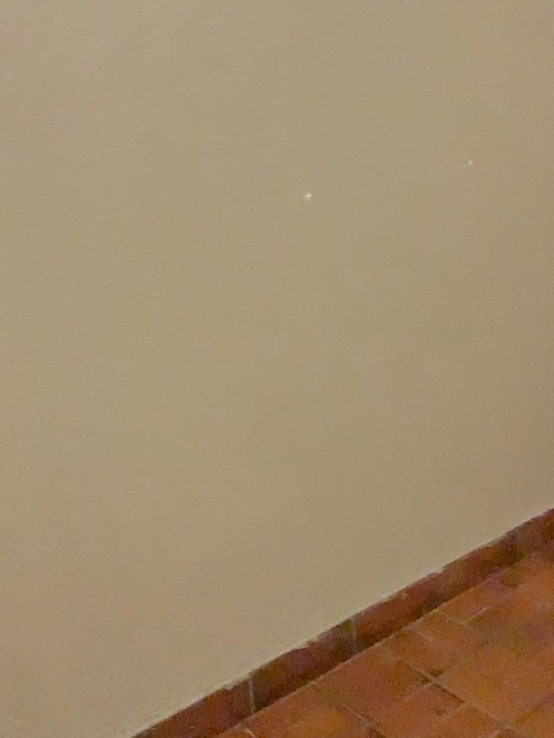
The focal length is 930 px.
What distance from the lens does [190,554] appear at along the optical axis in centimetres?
192

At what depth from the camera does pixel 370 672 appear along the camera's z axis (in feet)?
7.16

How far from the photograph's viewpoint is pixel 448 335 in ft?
7.42

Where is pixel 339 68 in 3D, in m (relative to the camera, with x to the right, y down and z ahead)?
(0.13, -0.62, 1.89)

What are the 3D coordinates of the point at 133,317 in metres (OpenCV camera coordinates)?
(-0.27, -0.09, 1.72)

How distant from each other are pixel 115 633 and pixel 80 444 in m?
0.40

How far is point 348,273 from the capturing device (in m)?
2.03

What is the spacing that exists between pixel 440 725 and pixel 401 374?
75cm

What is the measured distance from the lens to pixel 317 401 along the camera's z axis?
2047mm

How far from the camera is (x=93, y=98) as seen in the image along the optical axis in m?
1.57

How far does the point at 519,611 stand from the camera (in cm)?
236

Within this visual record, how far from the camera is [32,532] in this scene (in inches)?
66.3

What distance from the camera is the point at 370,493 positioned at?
221 centimetres

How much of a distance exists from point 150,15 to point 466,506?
147cm

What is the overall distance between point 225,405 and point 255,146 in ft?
1.71

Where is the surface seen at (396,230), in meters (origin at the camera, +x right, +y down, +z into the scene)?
(0.27, -0.31, 2.08)

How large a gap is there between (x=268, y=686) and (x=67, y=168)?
47.9 inches
